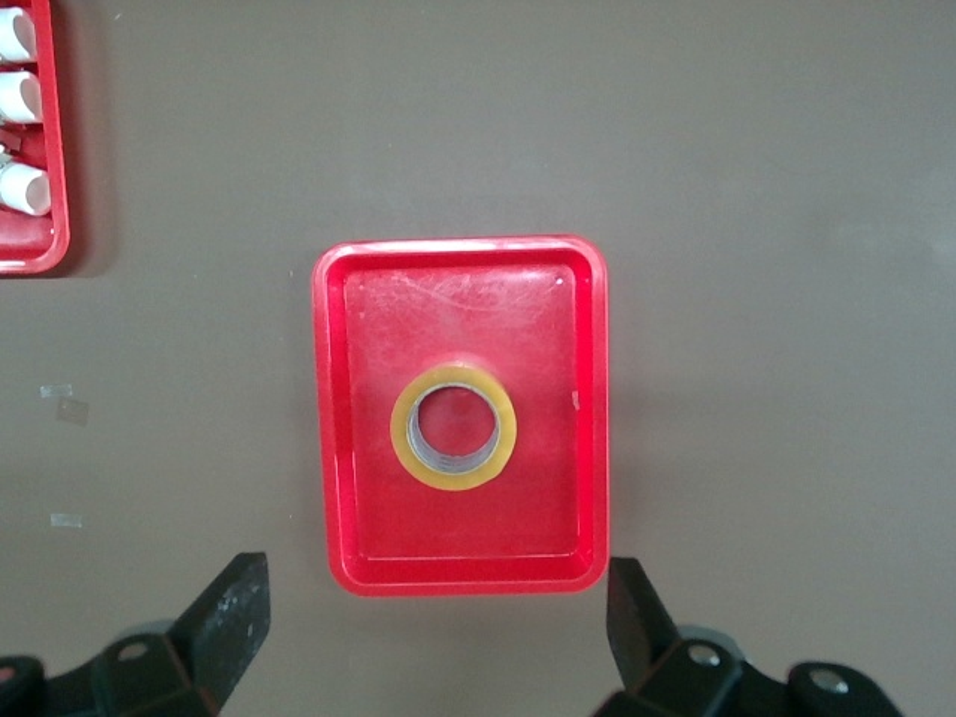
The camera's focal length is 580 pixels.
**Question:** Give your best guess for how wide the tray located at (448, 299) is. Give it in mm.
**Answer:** Approximately 267 millimeters.

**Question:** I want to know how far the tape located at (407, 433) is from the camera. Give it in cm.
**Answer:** Close to 51.1 centimeters.

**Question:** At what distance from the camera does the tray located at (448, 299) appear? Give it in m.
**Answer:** Estimated at 0.548 meters.

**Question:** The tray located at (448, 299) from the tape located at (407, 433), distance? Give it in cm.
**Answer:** Best guess: 13.3 centimeters.

